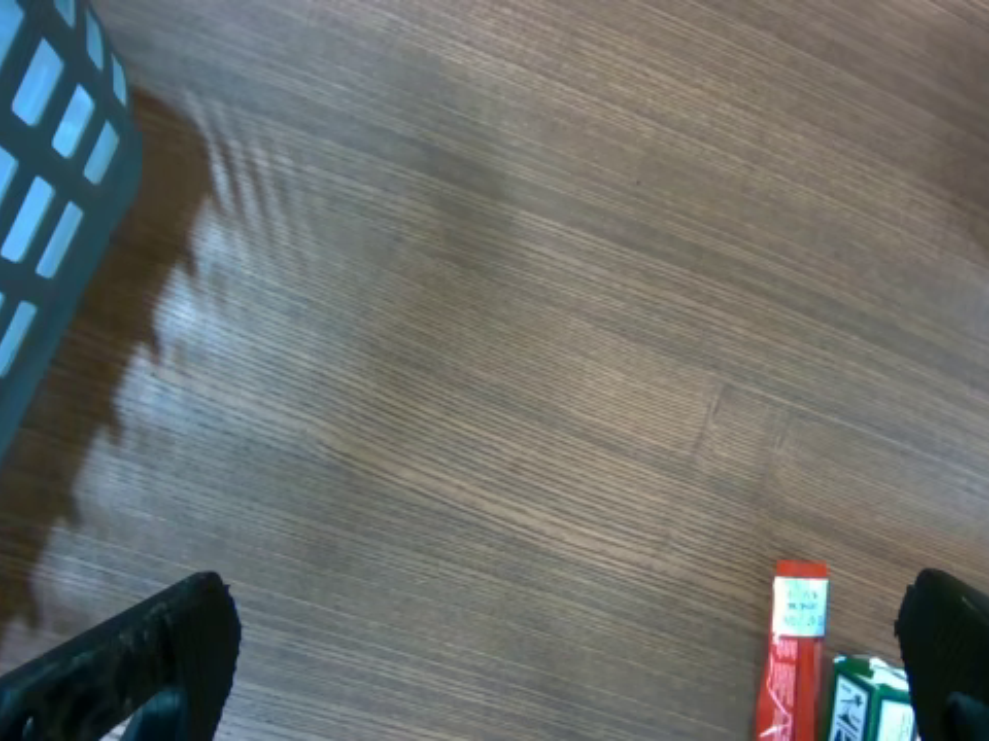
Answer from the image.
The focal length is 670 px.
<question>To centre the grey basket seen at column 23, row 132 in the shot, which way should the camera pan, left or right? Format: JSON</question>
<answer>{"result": "left"}</answer>
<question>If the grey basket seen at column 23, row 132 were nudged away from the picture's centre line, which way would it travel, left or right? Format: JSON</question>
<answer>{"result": "left"}</answer>
